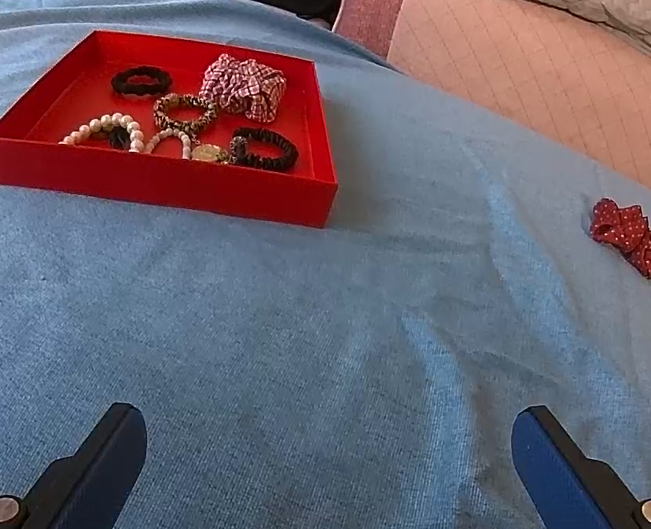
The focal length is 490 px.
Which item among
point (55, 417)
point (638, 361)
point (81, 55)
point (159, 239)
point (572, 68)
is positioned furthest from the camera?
point (572, 68)

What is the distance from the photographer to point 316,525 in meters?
0.169

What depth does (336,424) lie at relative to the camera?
20.5 cm

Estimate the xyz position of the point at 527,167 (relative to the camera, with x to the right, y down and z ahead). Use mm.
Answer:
(221, -108, 491)

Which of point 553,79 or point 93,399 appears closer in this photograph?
point 93,399

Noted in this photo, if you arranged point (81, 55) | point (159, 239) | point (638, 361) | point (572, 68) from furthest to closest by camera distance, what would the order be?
1. point (572, 68)
2. point (81, 55)
3. point (638, 361)
4. point (159, 239)

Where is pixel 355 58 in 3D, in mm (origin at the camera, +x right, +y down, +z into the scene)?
(41, -285, 625)

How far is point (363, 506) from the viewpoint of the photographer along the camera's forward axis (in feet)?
0.583

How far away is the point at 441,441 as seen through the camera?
0.671 ft

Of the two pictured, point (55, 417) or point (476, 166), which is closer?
point (55, 417)

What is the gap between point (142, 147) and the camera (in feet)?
1.047

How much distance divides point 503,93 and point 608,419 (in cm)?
53.1

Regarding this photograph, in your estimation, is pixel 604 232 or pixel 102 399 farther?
pixel 604 232

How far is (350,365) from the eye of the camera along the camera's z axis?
0.771 feet

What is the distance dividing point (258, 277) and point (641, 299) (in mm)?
325

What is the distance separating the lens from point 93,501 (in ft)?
0.238

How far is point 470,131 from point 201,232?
362mm

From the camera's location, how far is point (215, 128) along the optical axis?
0.380 meters

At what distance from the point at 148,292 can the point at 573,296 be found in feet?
0.963

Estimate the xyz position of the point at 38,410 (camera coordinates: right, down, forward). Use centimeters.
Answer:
(-12.2, 6.1, 17.2)

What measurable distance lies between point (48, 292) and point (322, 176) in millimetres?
199

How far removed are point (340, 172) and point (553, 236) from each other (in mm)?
195

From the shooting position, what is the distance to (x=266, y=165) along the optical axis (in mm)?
345
